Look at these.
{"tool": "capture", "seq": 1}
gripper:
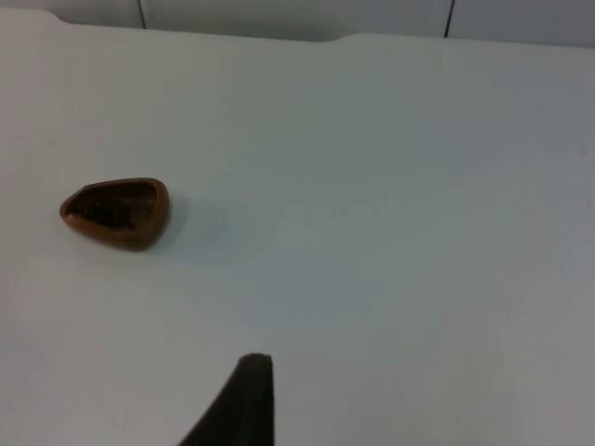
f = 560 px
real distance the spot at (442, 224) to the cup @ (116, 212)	29.4 centimetres
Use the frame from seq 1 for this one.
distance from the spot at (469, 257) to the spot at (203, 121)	31.6 centimetres
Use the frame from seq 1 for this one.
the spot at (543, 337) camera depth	43.7 centimetres
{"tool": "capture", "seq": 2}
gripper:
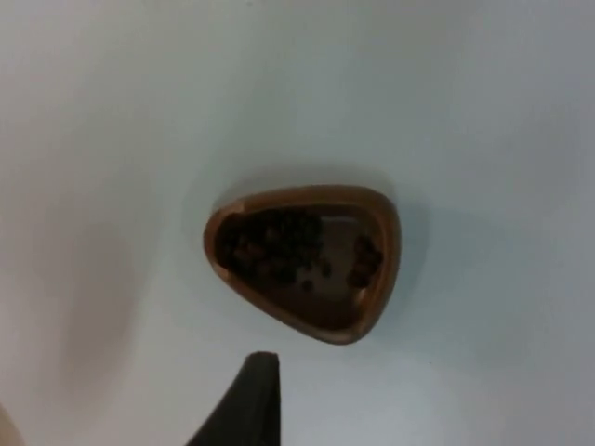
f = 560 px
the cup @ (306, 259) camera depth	28.4 centimetres
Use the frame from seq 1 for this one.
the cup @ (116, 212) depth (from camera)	51.1 centimetres
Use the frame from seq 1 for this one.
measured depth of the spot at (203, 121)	61.7 centimetres
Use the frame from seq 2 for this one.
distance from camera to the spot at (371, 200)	26.9 centimetres
